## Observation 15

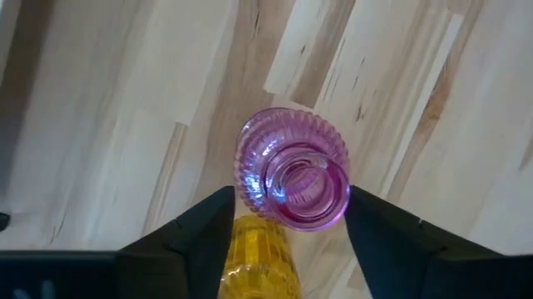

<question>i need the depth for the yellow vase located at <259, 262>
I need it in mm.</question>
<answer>163</answer>
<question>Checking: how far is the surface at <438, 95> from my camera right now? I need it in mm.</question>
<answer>223</answer>
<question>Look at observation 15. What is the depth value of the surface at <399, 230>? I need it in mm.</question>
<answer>69</answer>
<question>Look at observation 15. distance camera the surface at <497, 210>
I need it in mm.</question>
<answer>240</answer>
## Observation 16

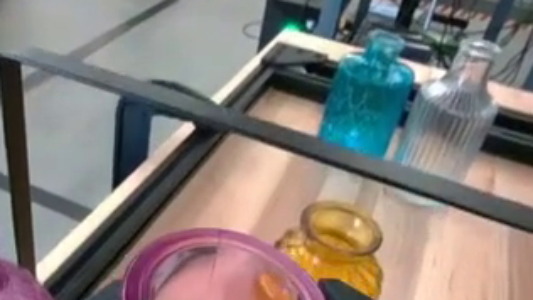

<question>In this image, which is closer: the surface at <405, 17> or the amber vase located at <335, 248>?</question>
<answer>amber vase located at <335, 248></answer>
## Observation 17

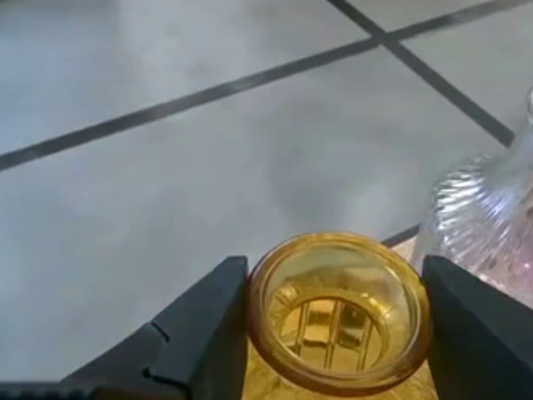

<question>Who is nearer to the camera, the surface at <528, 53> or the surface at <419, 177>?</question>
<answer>surface at <419, 177></answer>
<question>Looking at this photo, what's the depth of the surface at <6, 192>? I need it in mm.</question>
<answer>1569</answer>
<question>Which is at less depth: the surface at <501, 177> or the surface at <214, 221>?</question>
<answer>surface at <501, 177></answer>
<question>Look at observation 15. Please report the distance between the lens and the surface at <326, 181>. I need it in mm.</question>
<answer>109</answer>
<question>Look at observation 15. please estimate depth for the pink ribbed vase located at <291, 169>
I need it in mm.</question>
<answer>110</answer>
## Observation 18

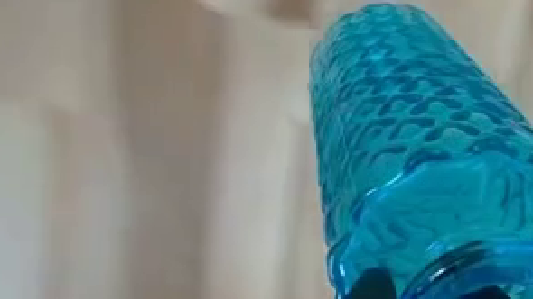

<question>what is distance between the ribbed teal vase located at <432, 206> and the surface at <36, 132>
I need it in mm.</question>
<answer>200</answer>
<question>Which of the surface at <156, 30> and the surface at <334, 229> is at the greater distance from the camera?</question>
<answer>surface at <156, 30></answer>
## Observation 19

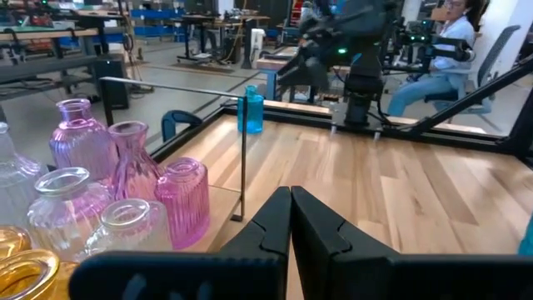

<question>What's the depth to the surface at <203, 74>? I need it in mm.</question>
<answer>4611</answer>
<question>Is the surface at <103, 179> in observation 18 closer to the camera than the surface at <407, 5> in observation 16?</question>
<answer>yes</answer>
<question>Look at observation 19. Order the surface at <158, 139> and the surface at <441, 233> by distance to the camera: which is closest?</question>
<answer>surface at <441, 233></answer>
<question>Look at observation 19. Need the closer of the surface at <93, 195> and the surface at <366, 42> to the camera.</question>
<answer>surface at <93, 195></answer>
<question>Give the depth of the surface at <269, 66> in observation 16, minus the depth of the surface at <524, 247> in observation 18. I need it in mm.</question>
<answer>519</answer>
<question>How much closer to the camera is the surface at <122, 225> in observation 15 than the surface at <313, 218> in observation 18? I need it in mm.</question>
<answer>40</answer>
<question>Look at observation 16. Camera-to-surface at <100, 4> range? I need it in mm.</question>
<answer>3214</answer>
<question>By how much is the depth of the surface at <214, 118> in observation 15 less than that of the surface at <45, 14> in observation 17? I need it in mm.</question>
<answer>2050</answer>
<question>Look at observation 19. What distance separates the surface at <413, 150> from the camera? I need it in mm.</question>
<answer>624</answer>
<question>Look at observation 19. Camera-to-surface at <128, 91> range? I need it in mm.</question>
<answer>3513</answer>
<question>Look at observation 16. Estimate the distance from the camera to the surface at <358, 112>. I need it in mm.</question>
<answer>487</answer>
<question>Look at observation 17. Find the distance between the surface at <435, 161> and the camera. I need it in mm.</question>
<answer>1582</answer>
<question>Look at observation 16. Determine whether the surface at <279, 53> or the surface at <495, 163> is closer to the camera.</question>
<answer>surface at <495, 163></answer>
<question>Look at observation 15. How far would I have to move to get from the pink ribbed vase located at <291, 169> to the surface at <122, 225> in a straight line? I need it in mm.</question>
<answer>184</answer>
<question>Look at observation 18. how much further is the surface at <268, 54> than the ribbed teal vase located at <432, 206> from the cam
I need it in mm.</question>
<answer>148</answer>
